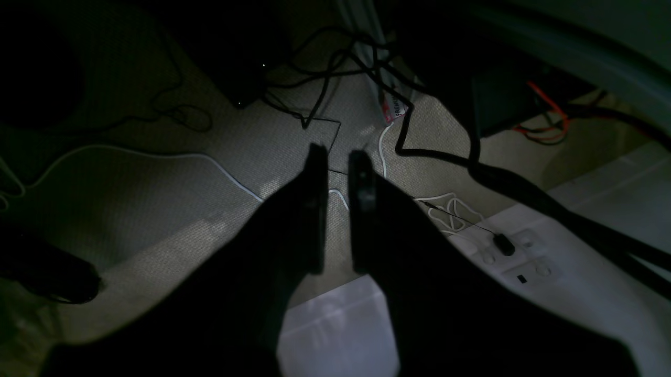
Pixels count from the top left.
How far off is the point at (86, 18) from whoever took this picture?
Answer:
41.0 centimetres
How far off is the point at (69, 28) from whoever took this picture?
Answer:
41.1 centimetres
How far off is the point at (117, 56) from whoever took this picture?
Answer:
45.0 centimetres
How far off is the point at (111, 19) from whoever took this picture?
Answer:
41.8 centimetres
How far off is the point at (130, 71) from whoever took this picture?
Answer:
46.8 centimetres
What is the Euclidean distance between the point at (130, 71) and the point at (86, 18)?
Answer:
8.4 centimetres
What's the 3D distance the point at (117, 56) to the point at (69, 28)?
Answer:
6.3 centimetres
